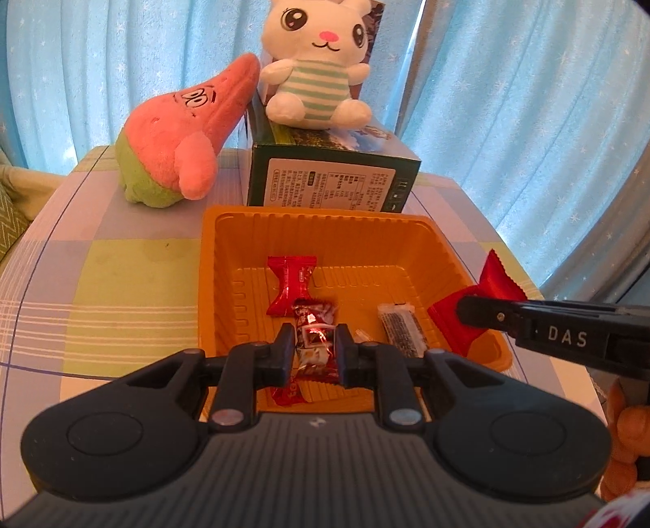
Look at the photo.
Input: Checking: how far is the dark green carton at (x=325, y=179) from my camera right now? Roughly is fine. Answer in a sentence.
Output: The range from the camera to the dark green carton at (x=325, y=179) is 330 millimetres.
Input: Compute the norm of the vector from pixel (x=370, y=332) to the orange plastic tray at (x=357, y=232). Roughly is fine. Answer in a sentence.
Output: Measured point to point, pixel (x=370, y=332) and the orange plastic tray at (x=357, y=232) are 111 millimetres apart.
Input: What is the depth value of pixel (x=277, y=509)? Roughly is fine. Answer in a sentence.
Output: Looking through the camera, pixel (x=277, y=509) is about 36 millimetres away.
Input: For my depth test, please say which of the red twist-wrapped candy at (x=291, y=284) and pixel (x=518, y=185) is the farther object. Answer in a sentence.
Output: Of the pair the red twist-wrapped candy at (x=291, y=284) and pixel (x=518, y=185), the one farther out is pixel (x=518, y=185).
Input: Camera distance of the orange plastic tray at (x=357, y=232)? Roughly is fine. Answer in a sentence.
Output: The z-distance from the camera to the orange plastic tray at (x=357, y=232) is 337 millimetres.
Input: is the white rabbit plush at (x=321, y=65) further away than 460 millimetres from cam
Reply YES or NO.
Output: NO
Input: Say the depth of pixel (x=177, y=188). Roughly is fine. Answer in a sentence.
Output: Pixel (x=177, y=188) lies at roughly 337 millimetres from the camera.
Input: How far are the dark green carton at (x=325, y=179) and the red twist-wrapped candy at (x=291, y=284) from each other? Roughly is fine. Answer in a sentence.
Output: The dark green carton at (x=325, y=179) and the red twist-wrapped candy at (x=291, y=284) sit about 125 millimetres from each other.
